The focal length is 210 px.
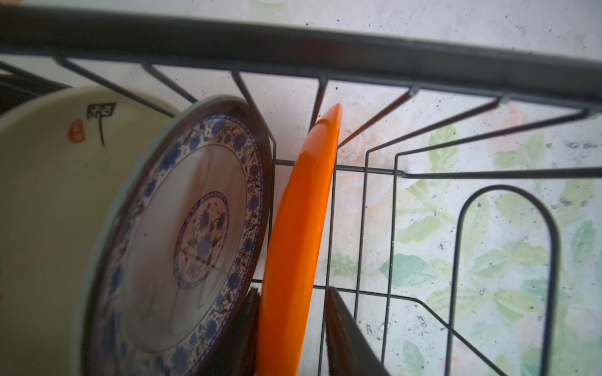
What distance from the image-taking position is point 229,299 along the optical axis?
0.157 meters

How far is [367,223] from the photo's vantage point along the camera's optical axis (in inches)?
8.05

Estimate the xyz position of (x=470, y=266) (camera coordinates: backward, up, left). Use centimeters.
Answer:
(-20.5, -7.8, -17.2)

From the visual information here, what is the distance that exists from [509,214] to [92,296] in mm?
301

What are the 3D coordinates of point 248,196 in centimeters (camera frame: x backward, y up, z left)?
(-16.0, -1.1, 3.4)

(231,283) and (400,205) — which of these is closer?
(231,283)

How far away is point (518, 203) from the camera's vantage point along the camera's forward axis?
8.03 inches

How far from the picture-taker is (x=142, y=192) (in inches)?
2.64

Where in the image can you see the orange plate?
(293, 228)

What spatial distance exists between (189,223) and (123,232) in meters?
0.042

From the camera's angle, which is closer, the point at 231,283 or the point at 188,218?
the point at 188,218

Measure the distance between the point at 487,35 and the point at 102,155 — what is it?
31.7 centimetres

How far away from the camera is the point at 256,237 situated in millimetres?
189

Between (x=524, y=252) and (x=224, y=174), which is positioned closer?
(x=224, y=174)

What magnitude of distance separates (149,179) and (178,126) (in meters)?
0.019

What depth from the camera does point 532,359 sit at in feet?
0.676

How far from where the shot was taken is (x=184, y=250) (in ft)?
0.345

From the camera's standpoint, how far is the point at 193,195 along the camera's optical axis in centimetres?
10.2
